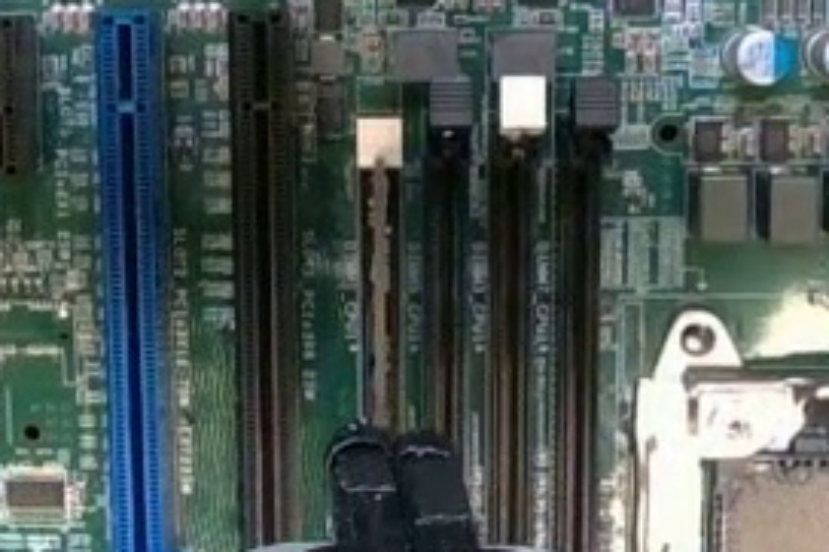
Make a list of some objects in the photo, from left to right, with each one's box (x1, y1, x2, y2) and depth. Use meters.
- black expansion slot: [229, 9, 302, 546]; 0.181 m
- cylindrical capacitor: [719, 27, 792, 88]; 0.176 m

